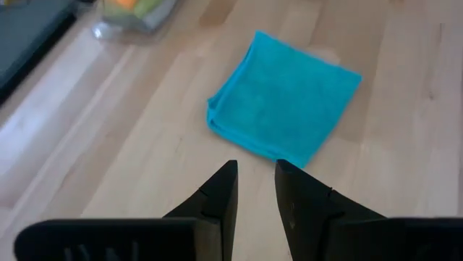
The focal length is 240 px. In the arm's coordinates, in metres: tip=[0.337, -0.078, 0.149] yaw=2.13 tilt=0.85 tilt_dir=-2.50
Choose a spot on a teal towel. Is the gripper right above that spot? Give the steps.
Teal towel: at (278, 104)
Going straight down, the gripper lands at: (257, 222)
Offset right in the picture ≈ 0.034 m
Offset up in the picture ≈ 0.141 m
Picture right, in the arm's axes = (cos(yaw), sin(yaw)) = (cos(2.13), sin(2.13)) = (-0.531, 0.848)
Picture up, in the arm's axes = (-sin(yaw), cos(yaw)) = (-0.848, -0.531)
Move = offset right × picture right + offset up × picture up = 0.034 × (-0.531, 0.848) + 0.141 × (-0.848, -0.531) = (-0.138, -0.046) m
New position = tip + move = (0.337, -0.078) + (-0.138, -0.046) = (0.199, -0.124) m
Length of the move = √((-0.138)² + (-0.046)²) = 0.145 m
Lined up (within 0.02 m)? 0.145 ≥ 0.02, so no
